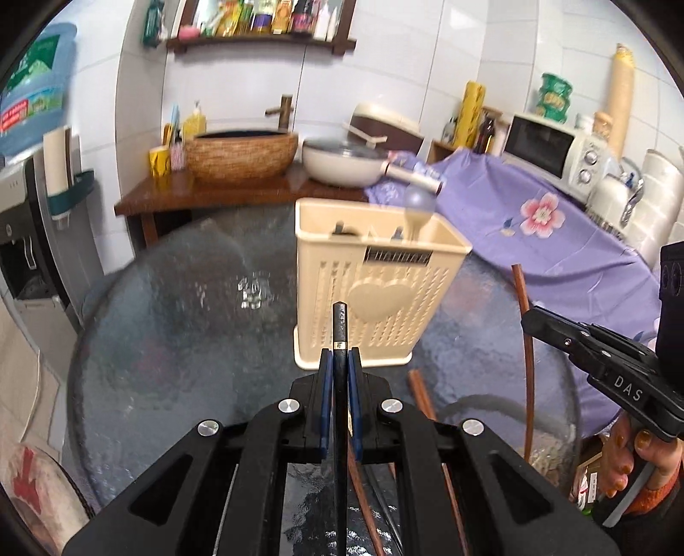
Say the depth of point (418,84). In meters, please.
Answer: About 0.929 m.
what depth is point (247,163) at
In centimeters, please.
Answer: About 64.2 cm.
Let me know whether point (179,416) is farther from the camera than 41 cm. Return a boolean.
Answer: False
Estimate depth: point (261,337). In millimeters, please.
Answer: About 293 mm.
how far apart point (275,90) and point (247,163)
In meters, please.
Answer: About 0.502 m.
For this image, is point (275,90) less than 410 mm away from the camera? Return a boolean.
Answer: False
